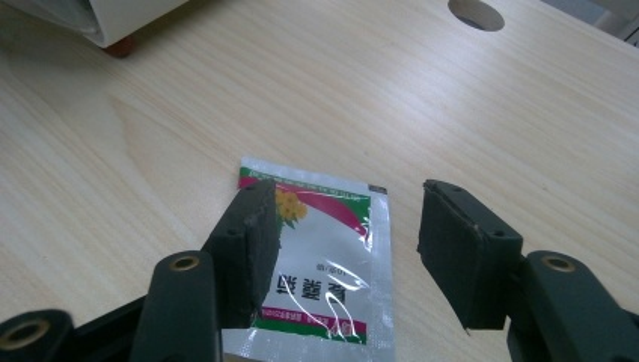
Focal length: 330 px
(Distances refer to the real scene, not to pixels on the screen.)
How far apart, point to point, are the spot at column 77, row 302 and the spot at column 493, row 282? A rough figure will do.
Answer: 13 centimeters
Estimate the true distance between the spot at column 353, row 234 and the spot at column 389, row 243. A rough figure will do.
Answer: 2 centimeters
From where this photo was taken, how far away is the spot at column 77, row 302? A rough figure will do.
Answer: 11 centimeters
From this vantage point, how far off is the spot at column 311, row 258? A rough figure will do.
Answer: 12 centimeters
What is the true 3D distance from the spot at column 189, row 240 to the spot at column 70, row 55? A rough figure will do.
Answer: 12 centimeters
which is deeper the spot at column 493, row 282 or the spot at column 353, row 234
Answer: The spot at column 353, row 234
